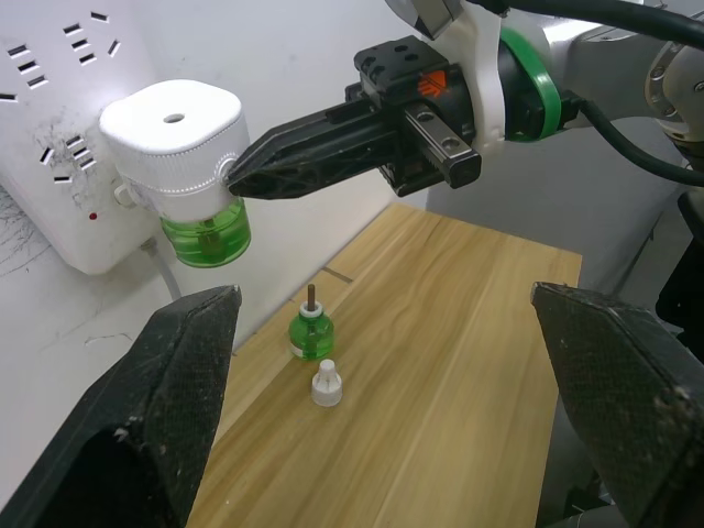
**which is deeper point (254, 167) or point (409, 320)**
point (409, 320)

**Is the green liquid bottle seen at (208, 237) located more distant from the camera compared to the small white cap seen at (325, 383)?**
nope

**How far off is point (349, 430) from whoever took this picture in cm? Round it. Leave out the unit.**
37

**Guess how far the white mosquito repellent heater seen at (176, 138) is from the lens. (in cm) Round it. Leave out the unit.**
18

